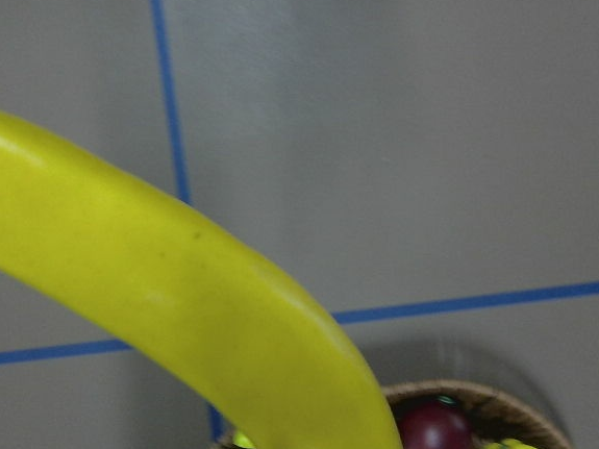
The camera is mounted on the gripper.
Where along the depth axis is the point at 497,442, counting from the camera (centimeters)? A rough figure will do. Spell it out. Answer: Thirty-six centimetres
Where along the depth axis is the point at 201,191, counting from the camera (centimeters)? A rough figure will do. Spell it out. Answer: Forty-one centimetres
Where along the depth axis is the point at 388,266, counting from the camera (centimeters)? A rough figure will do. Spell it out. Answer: Forty centimetres
